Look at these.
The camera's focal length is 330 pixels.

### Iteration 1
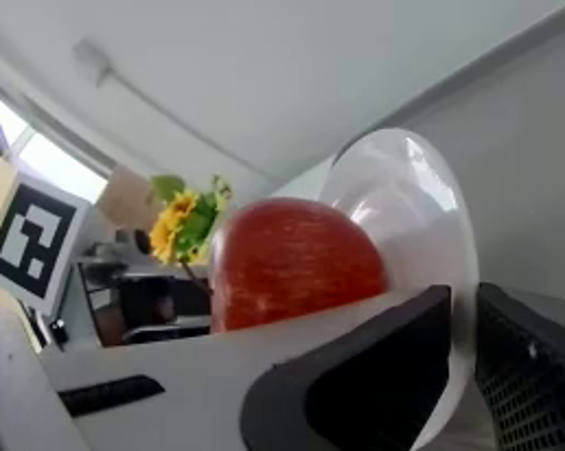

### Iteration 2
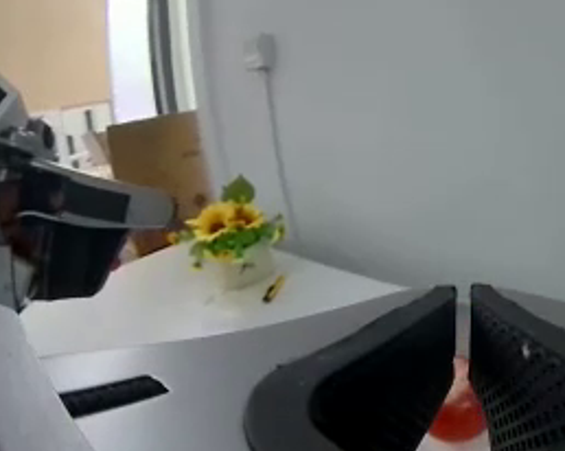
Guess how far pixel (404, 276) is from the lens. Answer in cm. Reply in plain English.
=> About 76.1 centimeters from the camera.
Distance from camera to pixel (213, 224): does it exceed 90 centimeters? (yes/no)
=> No.
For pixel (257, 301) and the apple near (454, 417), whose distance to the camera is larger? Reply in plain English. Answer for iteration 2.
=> My answer is pixel (257, 301).
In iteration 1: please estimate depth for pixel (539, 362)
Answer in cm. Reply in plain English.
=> Maybe 6.6 centimeters.
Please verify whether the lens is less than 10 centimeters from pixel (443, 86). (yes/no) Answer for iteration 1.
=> No.
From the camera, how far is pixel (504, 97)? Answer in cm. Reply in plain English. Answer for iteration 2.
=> Estimated at 42.0 centimeters.
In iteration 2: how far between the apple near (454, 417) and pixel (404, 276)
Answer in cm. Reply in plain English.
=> I get 49.5 centimeters.
